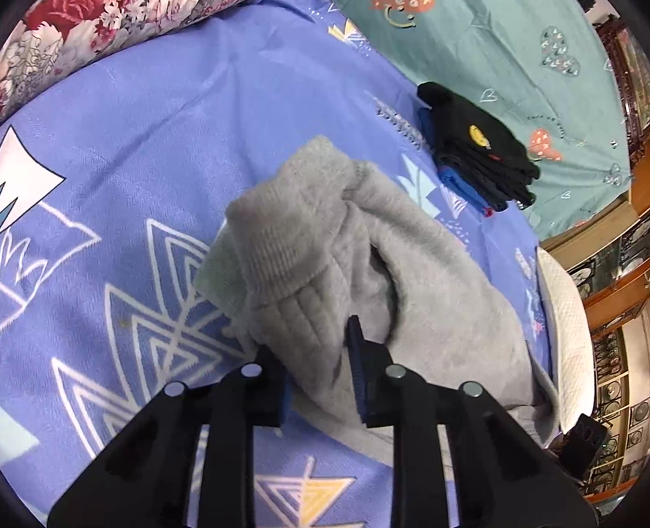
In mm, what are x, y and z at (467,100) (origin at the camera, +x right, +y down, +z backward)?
(282, -318, -371)

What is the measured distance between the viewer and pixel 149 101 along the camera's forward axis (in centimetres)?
14.9

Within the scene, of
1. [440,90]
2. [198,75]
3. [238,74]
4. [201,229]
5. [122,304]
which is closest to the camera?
[122,304]

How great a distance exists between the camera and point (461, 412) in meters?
0.062

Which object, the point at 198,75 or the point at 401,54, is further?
the point at 401,54

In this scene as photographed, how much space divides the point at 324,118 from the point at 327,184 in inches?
7.01

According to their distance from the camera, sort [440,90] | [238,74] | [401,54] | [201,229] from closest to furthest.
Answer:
[201,229]
[238,74]
[440,90]
[401,54]

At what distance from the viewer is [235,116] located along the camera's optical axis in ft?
0.641

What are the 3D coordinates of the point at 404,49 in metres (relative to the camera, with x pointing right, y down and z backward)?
(0.189, -0.497, -0.421)

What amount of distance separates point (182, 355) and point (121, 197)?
107 millimetres

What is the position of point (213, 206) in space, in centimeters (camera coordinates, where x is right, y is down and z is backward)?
(-7.7, -3.9, -16.3)

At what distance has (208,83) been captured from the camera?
18.7cm

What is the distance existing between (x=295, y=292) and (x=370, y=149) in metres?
0.256

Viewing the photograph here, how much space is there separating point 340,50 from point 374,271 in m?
0.423

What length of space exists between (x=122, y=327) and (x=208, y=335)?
50mm

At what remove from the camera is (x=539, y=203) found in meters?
0.714

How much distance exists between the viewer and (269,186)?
0.380ft

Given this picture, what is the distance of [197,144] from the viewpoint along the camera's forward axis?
0.550ft

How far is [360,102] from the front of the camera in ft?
1.041

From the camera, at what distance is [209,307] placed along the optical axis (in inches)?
5.40

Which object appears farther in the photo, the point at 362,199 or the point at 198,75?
the point at 198,75

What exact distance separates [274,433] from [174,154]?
202 mm
